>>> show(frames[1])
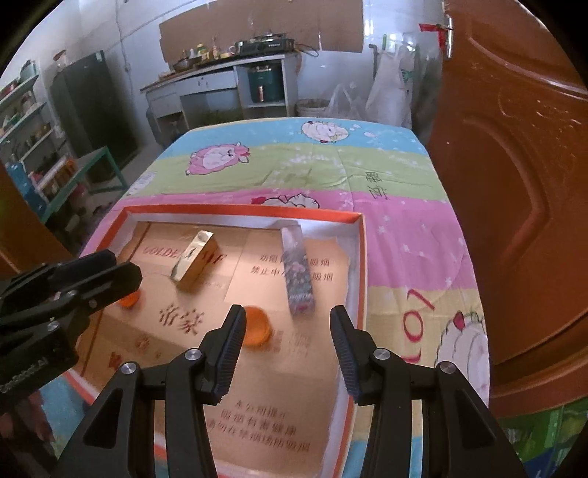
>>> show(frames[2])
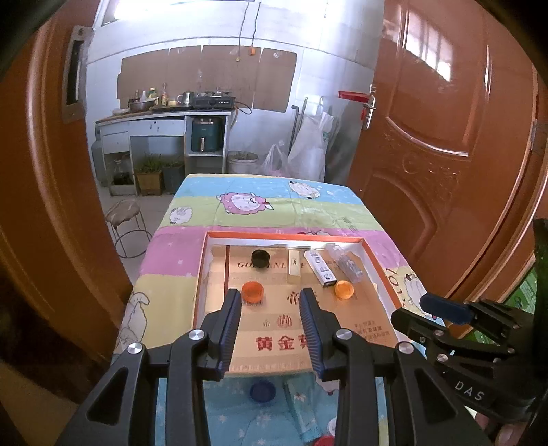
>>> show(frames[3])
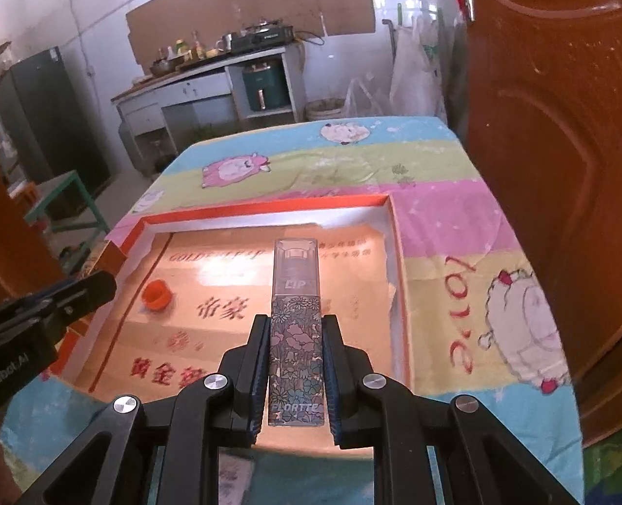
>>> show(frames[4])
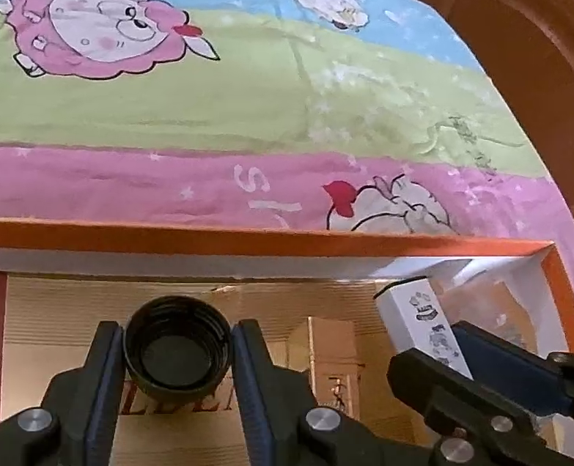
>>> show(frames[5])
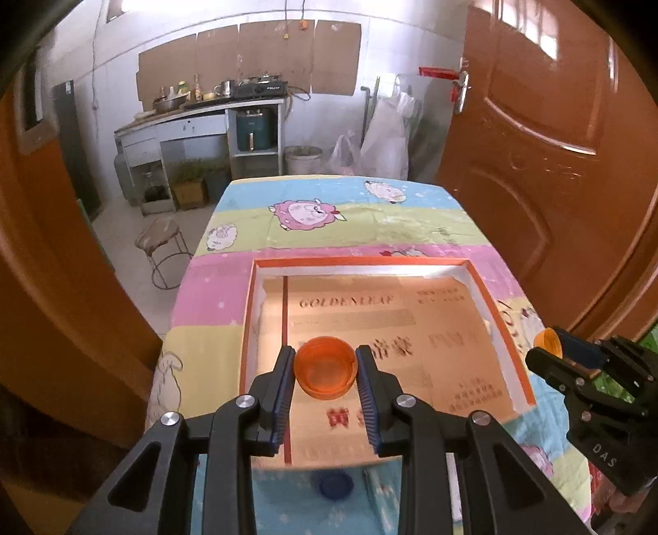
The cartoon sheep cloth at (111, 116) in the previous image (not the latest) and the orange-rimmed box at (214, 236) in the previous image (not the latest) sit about 91 millimetres from each other.
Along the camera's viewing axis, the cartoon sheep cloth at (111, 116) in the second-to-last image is 187 millimetres out.
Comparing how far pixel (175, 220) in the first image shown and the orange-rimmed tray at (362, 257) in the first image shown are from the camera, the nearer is the orange-rimmed tray at (362, 257) in the first image shown.
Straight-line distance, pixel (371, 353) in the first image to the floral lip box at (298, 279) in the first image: 100 millimetres.
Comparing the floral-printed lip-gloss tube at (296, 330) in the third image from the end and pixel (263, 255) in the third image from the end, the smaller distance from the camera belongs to the floral-printed lip-gloss tube at (296, 330) in the third image from the end.
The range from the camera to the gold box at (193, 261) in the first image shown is 195 millimetres.
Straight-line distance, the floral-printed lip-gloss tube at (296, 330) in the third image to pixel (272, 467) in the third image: 115 millimetres.
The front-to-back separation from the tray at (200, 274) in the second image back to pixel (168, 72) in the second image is 1057 millimetres.
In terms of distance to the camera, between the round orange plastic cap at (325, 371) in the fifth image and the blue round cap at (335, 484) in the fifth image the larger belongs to the blue round cap.
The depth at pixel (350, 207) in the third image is 295 millimetres.
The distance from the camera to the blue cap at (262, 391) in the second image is 185 millimetres.
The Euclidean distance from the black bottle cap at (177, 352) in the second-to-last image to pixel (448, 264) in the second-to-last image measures 130 millimetres.
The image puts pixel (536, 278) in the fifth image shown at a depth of 515 millimetres.
